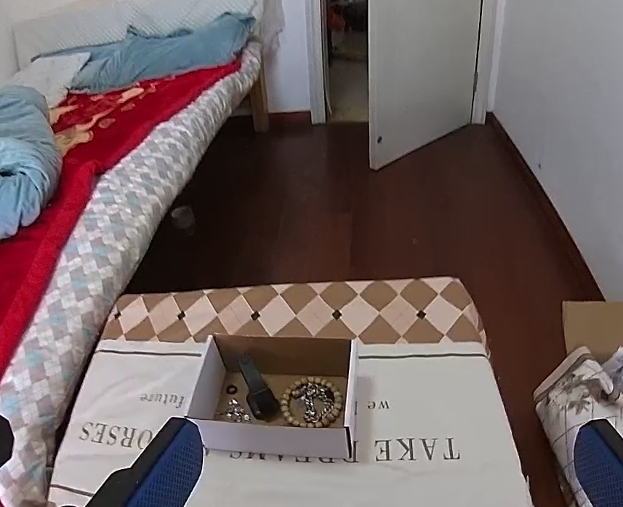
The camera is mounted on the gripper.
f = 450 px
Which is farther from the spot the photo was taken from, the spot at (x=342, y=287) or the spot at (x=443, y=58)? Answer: the spot at (x=443, y=58)
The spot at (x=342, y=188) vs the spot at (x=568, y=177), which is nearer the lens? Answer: the spot at (x=568, y=177)
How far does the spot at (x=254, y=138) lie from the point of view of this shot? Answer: 2.3 m
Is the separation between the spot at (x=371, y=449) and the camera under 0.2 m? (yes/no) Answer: no
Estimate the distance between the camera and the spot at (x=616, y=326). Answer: 0.8 m
